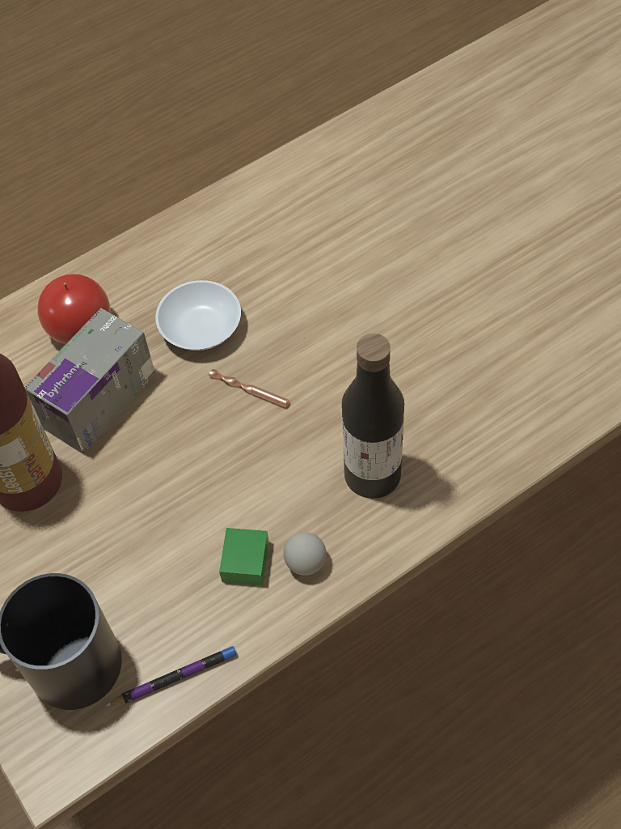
Q1. distance camera the bowl at (198, 315)
Give it in centimeters. Format: JSON
A1. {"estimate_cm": 134}

Q2. What is the distance between the camera and the pen at (175, 676) (centimeters)? Format: JSON
A2. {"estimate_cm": 111}

Q3. Camera-to-surface at (309, 739) range (centimeters)? Format: JSON
A3. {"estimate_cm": 186}

Q4. How far from the camera would you say the surface at (242, 384) is (centimeters)? Format: JSON
A4. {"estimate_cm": 128}

Q5. Which lies at the greater depth: the surface at (323, 791) or the bottle at (373, 423)? Format: JSON
A5. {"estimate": "surface at (323, 791)"}

